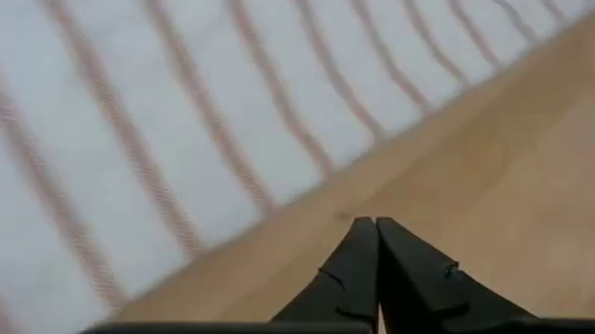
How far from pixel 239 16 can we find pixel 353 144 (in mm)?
81

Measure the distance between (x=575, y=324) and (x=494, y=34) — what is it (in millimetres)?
259

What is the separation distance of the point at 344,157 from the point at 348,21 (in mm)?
70

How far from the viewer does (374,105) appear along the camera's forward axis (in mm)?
211

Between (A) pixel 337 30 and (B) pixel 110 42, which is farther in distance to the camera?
(A) pixel 337 30

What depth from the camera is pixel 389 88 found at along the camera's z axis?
0.21m

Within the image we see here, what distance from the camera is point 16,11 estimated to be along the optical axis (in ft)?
0.50

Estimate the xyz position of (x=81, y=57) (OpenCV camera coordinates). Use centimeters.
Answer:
(-8.1, -4.1, 15.9)

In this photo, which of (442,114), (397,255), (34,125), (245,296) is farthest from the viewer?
(442,114)

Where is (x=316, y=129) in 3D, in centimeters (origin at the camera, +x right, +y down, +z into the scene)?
(1.0, -1.8, 19.8)

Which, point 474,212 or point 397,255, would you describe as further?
point 474,212

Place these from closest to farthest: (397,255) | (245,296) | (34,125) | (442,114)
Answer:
1. (397,255)
2. (34,125)
3. (245,296)
4. (442,114)

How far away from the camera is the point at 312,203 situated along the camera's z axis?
19.6 centimetres

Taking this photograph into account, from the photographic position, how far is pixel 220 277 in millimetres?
178

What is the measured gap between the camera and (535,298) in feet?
0.86

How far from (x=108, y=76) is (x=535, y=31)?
0.877 feet

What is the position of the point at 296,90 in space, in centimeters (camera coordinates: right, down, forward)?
(0.0, -3.6, 19.4)

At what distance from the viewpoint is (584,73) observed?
0.956ft

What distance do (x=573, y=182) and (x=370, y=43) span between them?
0.20 meters

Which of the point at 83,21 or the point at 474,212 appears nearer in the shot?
the point at 83,21

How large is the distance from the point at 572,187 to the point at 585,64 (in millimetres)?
98

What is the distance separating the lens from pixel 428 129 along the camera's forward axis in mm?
226

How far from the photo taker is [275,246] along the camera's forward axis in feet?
0.62
